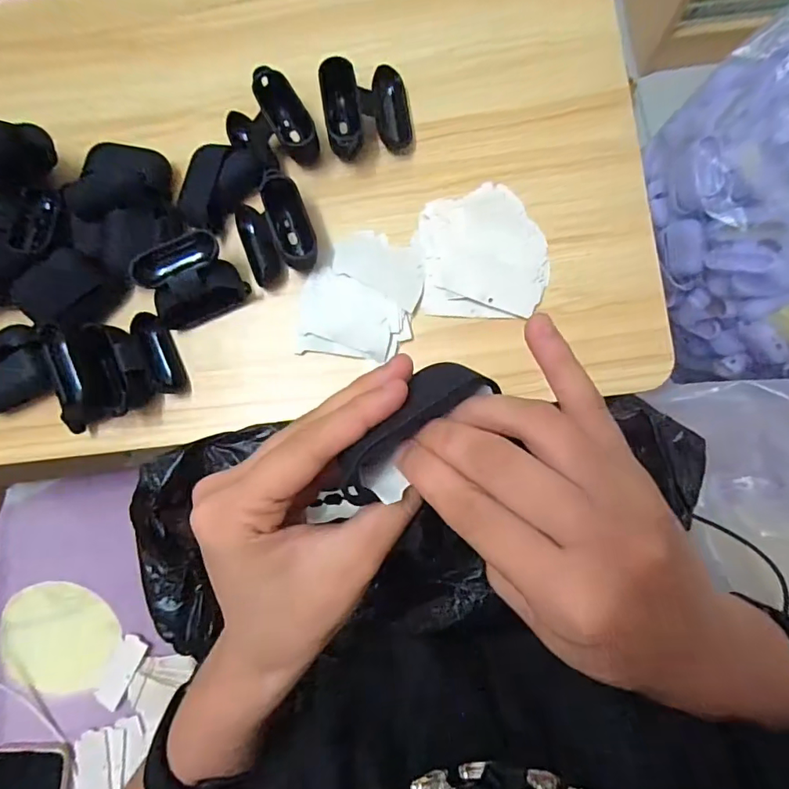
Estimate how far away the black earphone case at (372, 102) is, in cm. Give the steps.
Endpoints: (344, 58), (344, 162)
True size ≈ 7.9 cm
Size in the image = 162 − 58 = 104 px
Focal length ≈ 500 px
Depth = focal length × true size ÷ size in the image = 500 × 7.9 ÷ 104 = 38.0 cm
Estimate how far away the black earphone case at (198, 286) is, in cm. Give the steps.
Endpoints: (167, 241), (218, 317)
True size ≈ 6.6 cm
Size in the image = √((218 − 167)² + (317 − 241)²) = 92 px
Depth = focal length × true size ÷ size in the image = 500 × 6.6 ÷ 92 = 35.9 cm
